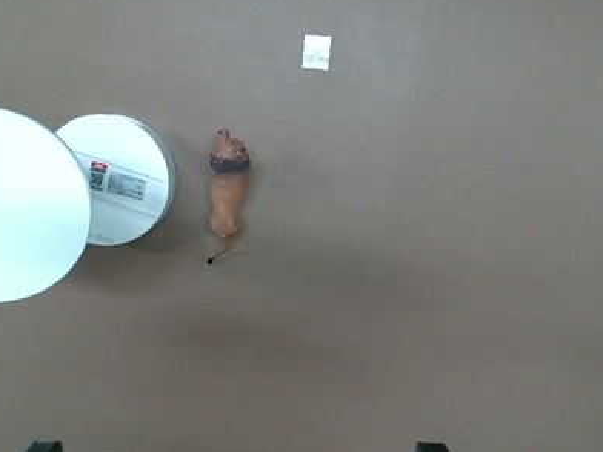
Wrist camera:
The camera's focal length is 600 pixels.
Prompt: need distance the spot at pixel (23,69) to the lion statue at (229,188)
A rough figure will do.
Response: around 0.23 meters

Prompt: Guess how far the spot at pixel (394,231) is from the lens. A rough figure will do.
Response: around 0.57 meters

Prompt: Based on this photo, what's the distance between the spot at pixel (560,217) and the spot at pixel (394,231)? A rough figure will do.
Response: around 0.16 meters

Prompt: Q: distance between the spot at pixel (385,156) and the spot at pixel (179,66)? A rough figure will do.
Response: around 0.21 meters

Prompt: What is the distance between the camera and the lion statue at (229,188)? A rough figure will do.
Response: around 0.50 meters

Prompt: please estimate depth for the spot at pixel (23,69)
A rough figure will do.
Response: around 0.54 meters

